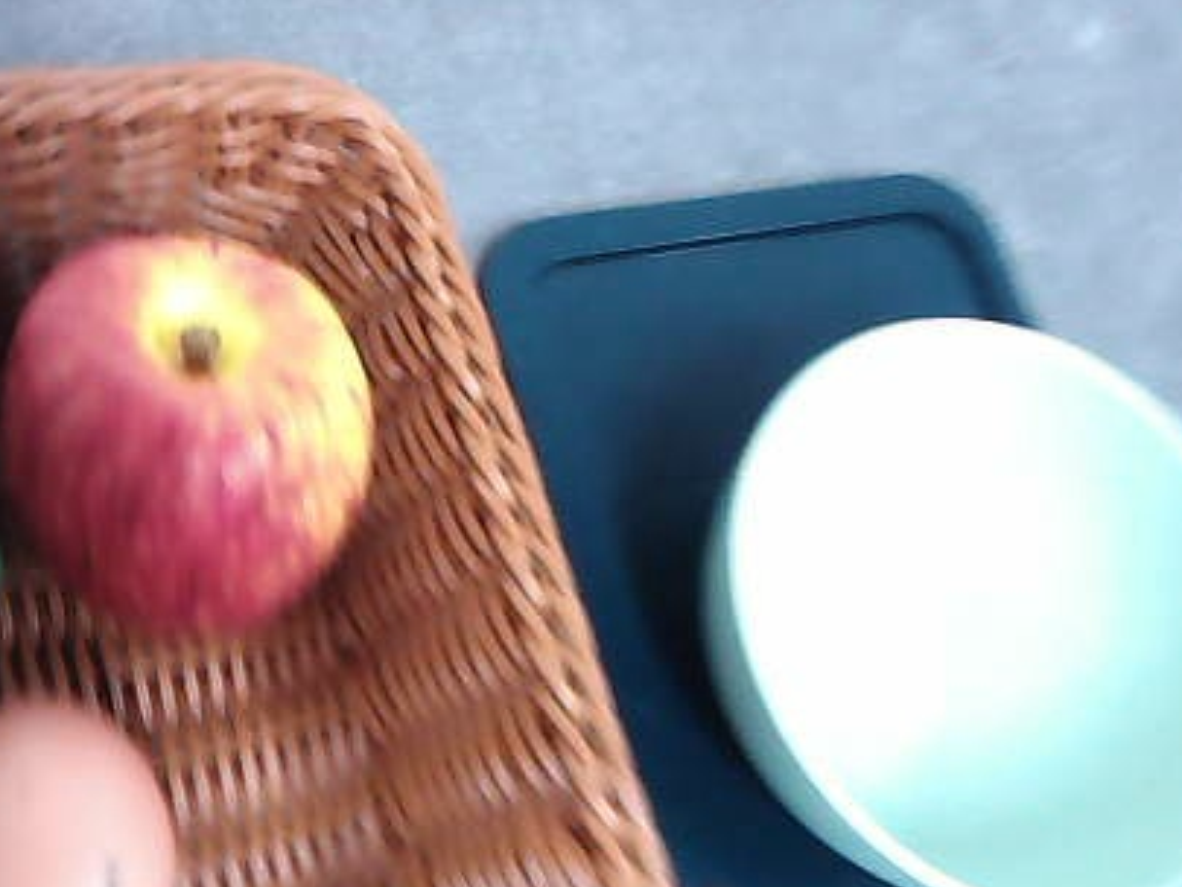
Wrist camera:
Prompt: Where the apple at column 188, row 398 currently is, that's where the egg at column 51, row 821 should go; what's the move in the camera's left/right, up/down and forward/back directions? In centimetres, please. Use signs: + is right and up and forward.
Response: [+2.5, +7.5, -0.5]

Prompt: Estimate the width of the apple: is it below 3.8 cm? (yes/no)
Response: No.

